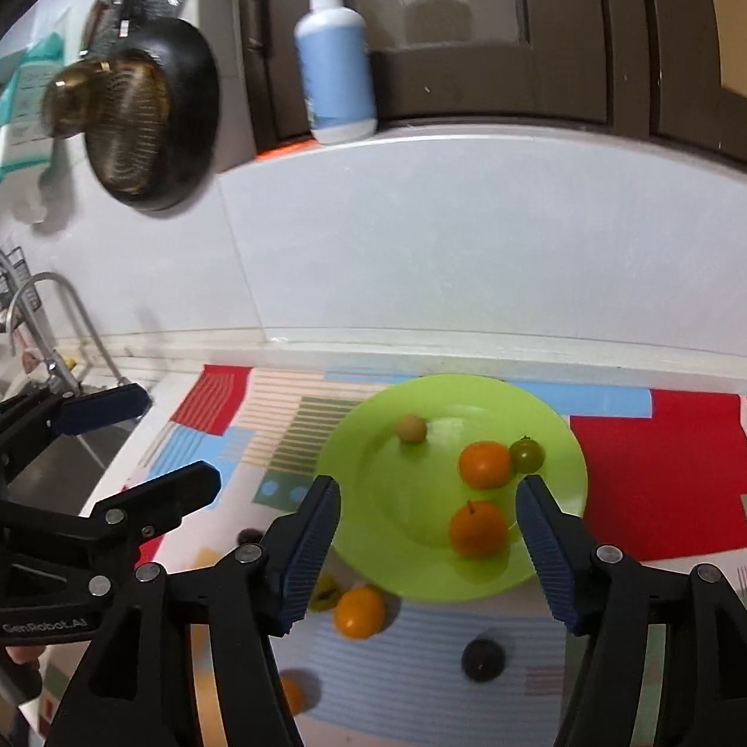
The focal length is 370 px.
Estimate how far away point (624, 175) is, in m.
0.223
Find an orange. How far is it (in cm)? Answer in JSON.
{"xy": [483, 461], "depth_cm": 26.5}
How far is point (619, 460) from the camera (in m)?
0.290
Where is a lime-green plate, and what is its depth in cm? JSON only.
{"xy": [400, 493], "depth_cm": 28.5}
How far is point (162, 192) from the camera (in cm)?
25.8
